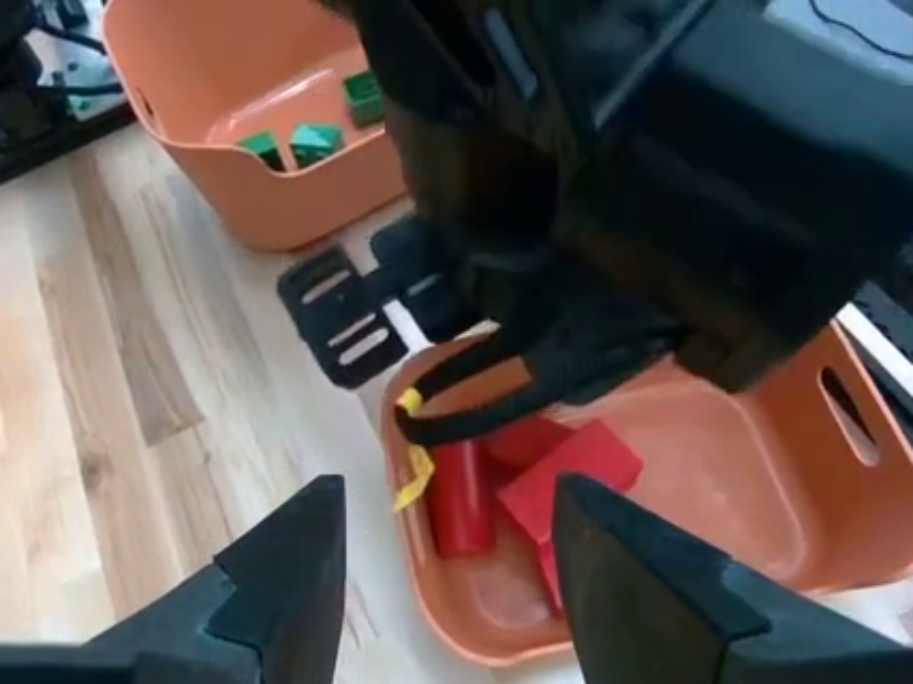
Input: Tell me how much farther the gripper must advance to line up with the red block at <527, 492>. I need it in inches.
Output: Something like 8.1 inches.
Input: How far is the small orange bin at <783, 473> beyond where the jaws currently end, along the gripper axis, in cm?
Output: 21.3 centimeters forward.
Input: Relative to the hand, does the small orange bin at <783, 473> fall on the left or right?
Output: Pretty sure it's right.
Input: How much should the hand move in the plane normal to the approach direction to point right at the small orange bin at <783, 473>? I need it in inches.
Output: Go 7.6 inches to the right and 4.1 inches down.
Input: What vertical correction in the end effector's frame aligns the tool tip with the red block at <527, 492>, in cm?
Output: The TCP, moving up or down in the gripper frame to center on the red block at <527, 492>, needs to go 11.1 centimeters down.
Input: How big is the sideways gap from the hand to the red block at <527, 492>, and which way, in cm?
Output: Around 6.3 centimeters to the right.
